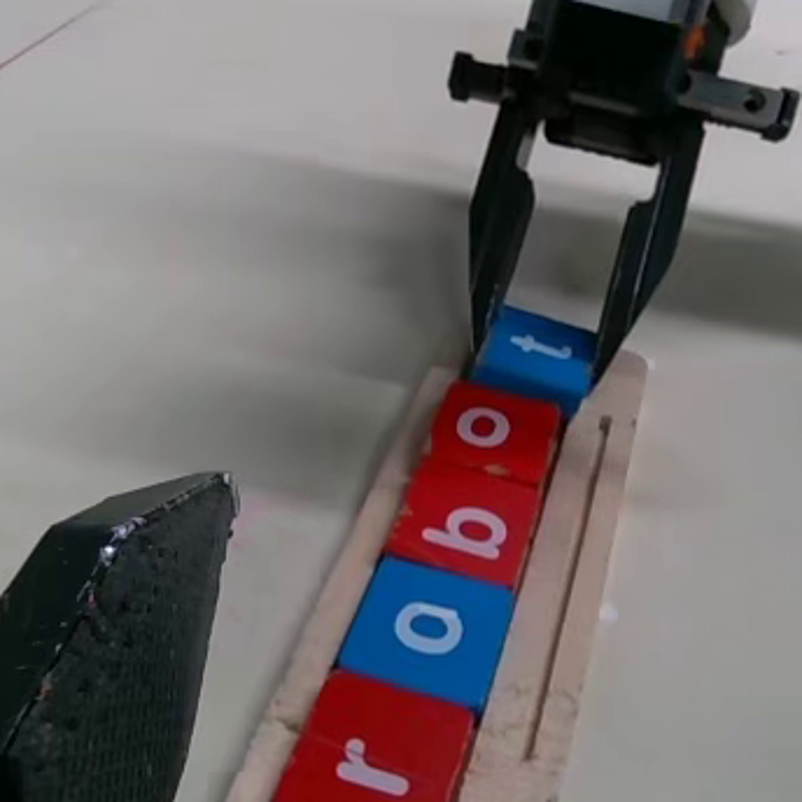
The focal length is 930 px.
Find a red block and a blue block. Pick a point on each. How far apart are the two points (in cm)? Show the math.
Red block: pixel (378, 761), depth: about 18.5 cm
Blue block: pixel (430, 628), depth: about 20.8 cm
Difference in the image plane: about 2.4 cm
Depth difference = 20.8 - 18.5 = 2.3 cm
Total distance = sqrt(difference in the image plane^2 + depth difference^2) = sqrt(2.4^2 + 2.3^2) = 3.3 cm
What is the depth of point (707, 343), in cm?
30.4
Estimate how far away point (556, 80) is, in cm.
24.9
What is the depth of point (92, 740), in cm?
6.7
